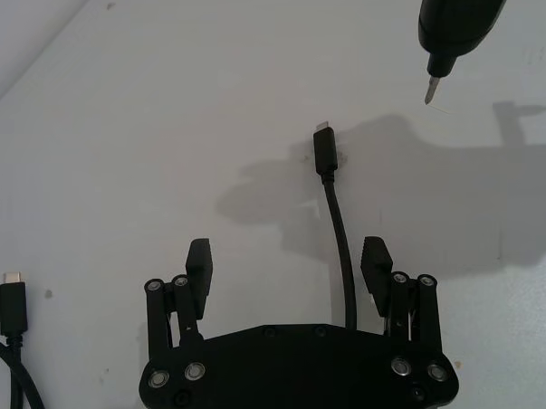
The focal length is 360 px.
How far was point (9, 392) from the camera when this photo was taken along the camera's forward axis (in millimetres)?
200

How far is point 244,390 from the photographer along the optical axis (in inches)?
4.01

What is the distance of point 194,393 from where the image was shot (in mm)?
101

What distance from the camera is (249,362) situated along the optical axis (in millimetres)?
107

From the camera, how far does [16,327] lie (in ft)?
0.678
